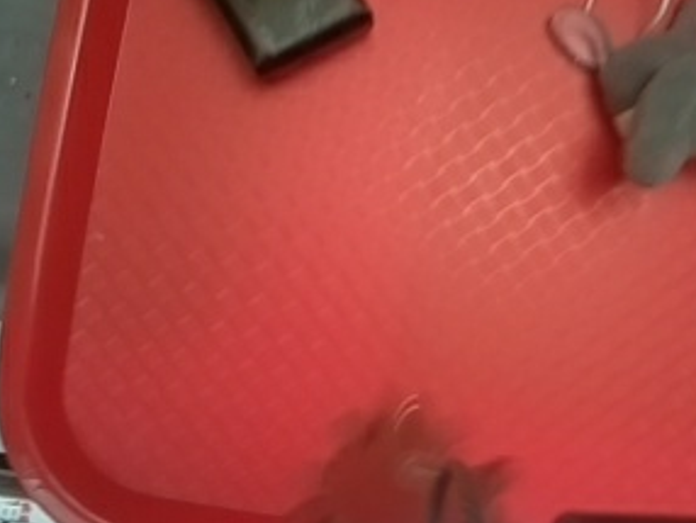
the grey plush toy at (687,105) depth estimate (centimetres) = 24
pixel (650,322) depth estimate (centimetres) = 29
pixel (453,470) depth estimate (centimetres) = 29
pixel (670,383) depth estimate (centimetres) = 29
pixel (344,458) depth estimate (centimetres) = 29
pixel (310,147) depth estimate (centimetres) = 29
